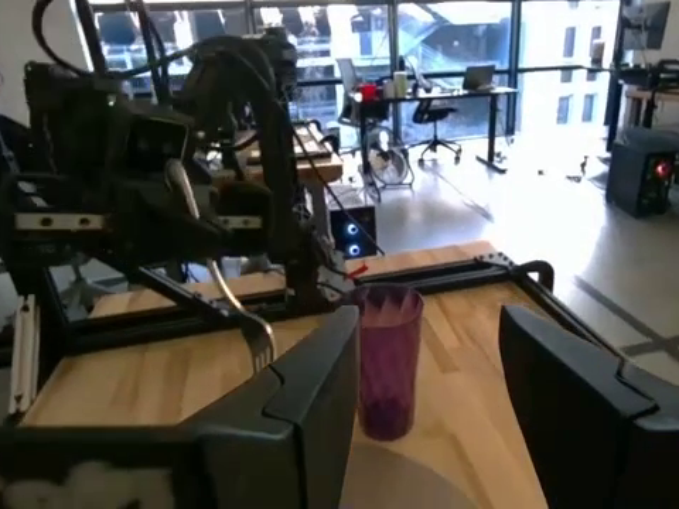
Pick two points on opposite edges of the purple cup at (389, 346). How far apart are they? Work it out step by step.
Actual size ≈ 16.9 cm
Edge pixels: (385, 285), (397, 439)
Size in the image = √((397 - 385)² + (439 - 285)²) = 154 px
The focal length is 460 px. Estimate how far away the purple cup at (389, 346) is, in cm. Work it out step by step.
Distance from the camera = focal length × actual size / size in the image = 460 × 16.9 / 154 = 50.5 cm
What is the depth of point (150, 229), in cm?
30.7
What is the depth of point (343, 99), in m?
4.457
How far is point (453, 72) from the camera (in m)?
4.807
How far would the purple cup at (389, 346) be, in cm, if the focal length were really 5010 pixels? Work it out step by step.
Distance from the camera = focal length × actual size / size in the image = 5010 × 16.9 / 154 = 549.8 cm
